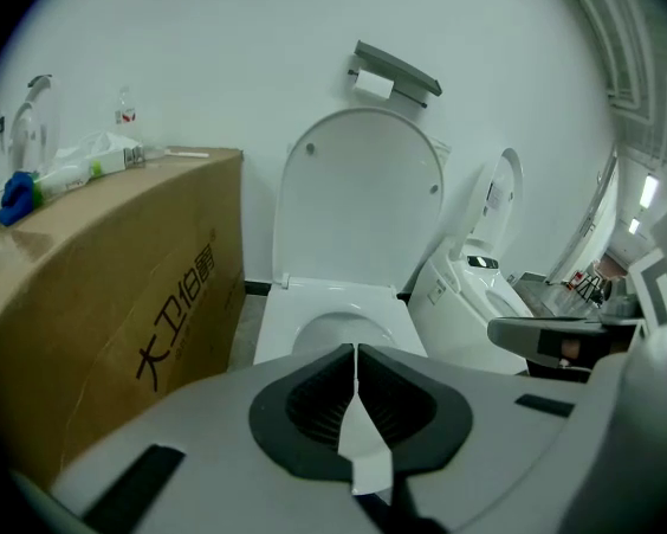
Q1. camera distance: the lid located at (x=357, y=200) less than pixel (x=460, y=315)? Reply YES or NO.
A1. YES.

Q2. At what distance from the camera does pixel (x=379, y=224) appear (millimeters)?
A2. 372

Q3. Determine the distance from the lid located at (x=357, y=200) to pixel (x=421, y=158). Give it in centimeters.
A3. 16

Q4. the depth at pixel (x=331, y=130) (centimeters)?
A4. 27

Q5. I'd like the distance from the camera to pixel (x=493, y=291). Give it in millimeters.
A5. 591

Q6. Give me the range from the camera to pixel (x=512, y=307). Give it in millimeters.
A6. 546

